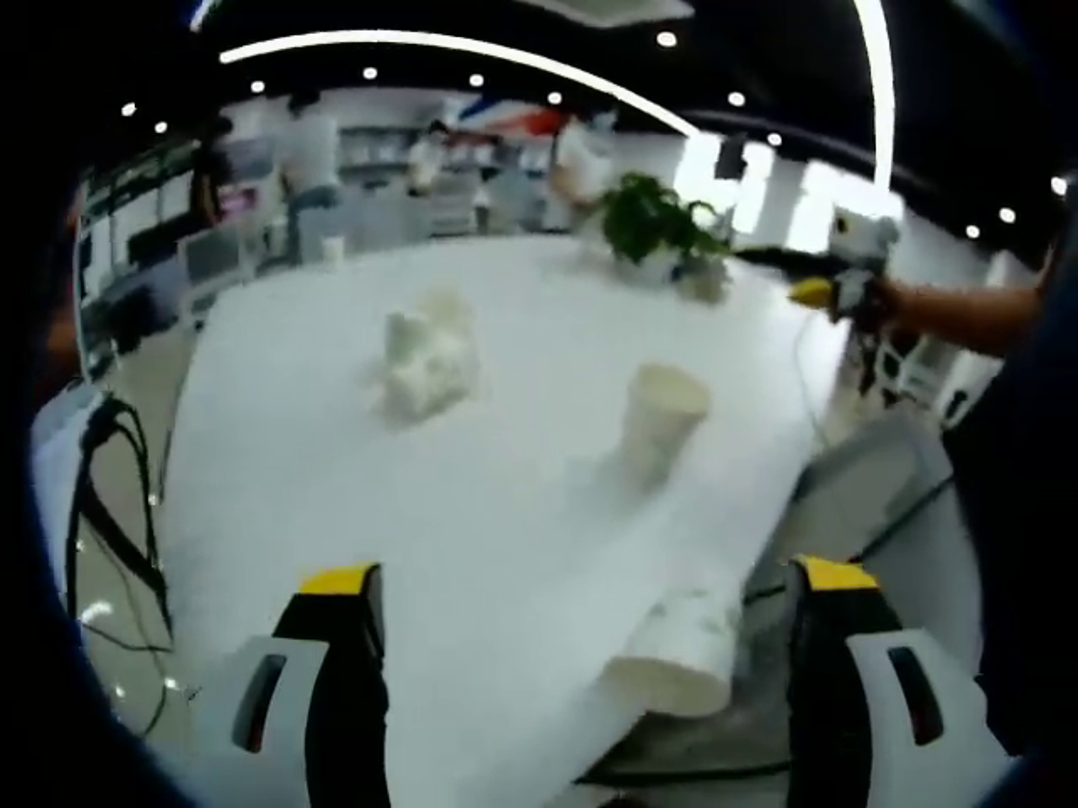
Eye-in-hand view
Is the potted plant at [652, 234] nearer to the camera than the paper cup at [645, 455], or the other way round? The paper cup
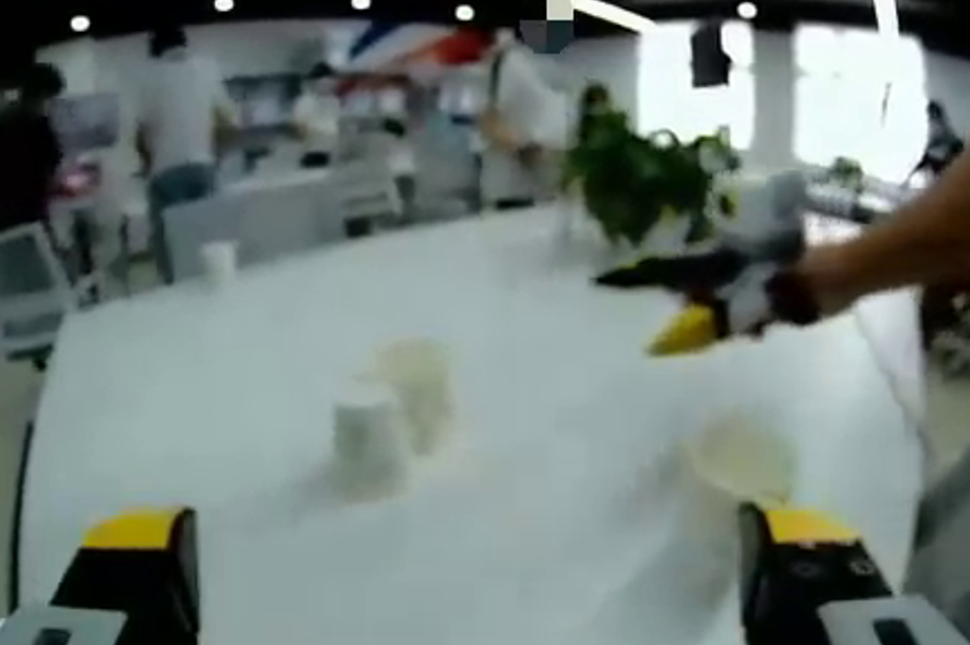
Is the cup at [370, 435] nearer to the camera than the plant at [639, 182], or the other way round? The cup
